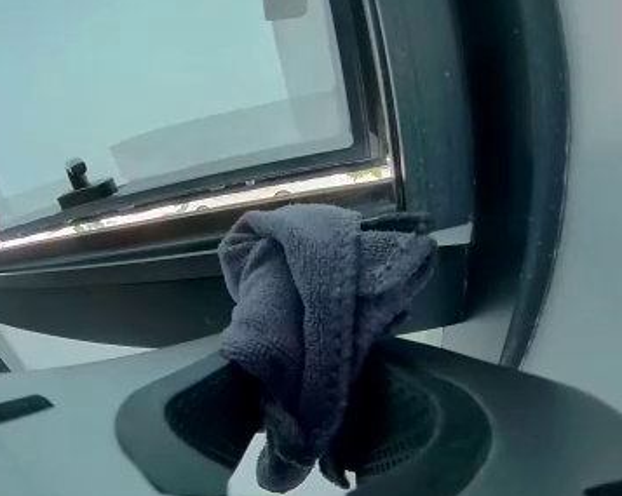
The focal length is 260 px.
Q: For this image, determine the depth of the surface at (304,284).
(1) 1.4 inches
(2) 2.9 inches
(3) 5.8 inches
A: 2
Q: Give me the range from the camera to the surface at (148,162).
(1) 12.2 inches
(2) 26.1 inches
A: 1
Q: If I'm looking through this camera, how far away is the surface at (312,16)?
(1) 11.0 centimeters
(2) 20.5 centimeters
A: 2
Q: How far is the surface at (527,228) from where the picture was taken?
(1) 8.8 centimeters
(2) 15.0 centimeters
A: 1
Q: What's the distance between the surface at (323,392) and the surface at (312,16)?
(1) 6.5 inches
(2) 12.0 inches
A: 2
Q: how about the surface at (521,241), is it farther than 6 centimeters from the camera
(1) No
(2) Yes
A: 2
